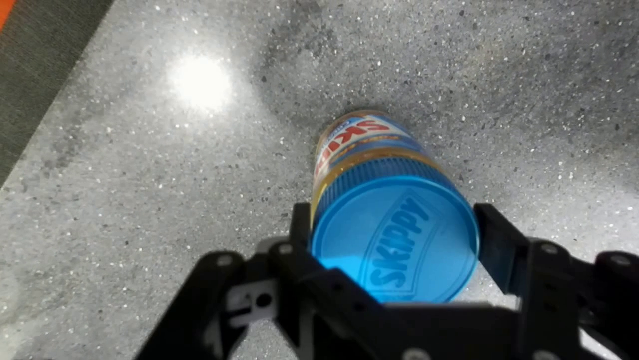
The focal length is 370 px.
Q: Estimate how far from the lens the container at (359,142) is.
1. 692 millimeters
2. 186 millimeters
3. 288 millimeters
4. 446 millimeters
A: 2
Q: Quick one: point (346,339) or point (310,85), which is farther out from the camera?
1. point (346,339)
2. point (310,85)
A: 2
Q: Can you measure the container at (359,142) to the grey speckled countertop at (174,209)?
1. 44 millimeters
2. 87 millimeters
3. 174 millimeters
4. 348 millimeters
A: 3
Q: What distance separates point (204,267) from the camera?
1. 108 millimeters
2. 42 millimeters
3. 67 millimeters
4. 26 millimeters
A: 1
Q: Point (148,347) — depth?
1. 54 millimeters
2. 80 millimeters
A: 2
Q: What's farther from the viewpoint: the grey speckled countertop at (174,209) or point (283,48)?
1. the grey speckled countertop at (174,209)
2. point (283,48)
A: 1
